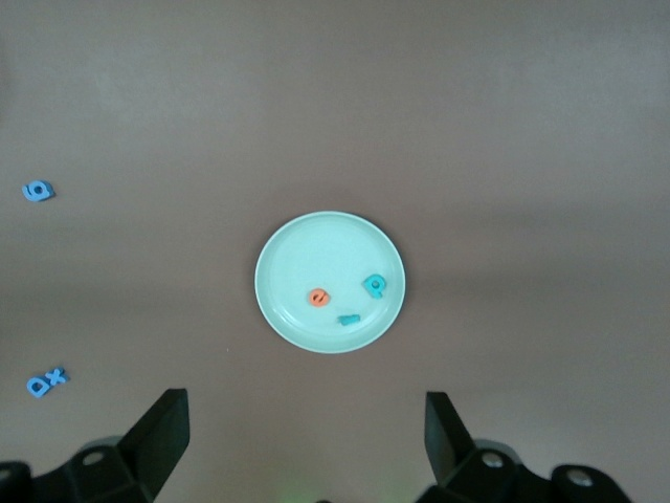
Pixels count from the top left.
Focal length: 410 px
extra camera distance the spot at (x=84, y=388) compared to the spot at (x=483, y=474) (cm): 51.6
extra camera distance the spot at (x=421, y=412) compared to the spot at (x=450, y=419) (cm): 49.0
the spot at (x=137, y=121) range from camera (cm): 50.6
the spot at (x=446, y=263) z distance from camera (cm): 55.0
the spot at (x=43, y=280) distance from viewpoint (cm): 56.7
